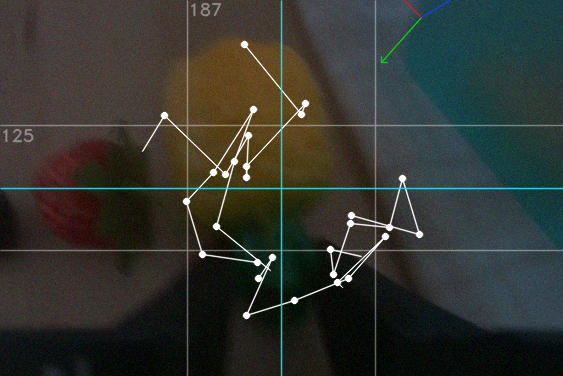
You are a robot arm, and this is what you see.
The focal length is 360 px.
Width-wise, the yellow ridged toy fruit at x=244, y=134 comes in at 41 millimetres.
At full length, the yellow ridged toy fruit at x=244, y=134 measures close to 79 millimetres.
